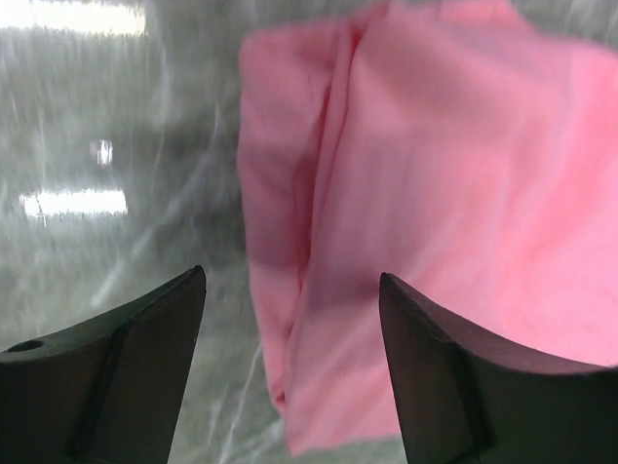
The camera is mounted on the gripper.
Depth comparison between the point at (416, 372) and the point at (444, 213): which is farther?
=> point at (444, 213)
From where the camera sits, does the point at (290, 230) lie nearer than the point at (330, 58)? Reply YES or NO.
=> NO
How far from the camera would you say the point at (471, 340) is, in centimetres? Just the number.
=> 8.2
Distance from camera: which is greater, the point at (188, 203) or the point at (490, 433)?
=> point at (188, 203)
